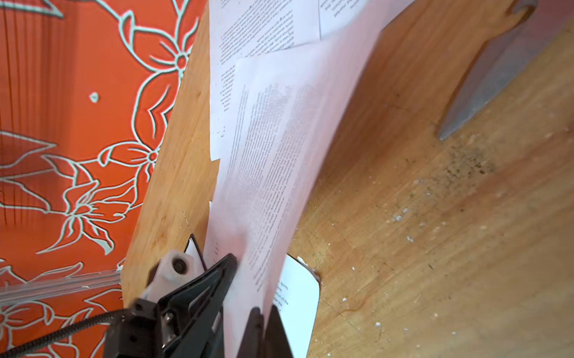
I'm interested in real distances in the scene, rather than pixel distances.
distance from point (498, 85) to point (80, 164) is roughly 0.675 m
distance from point (444, 225) to point (544, 34) is roughly 0.097 m
distance from point (144, 234) to point (444, 18) is roughly 0.682 m
The distance between the lens and point (444, 18) is 0.160 m.
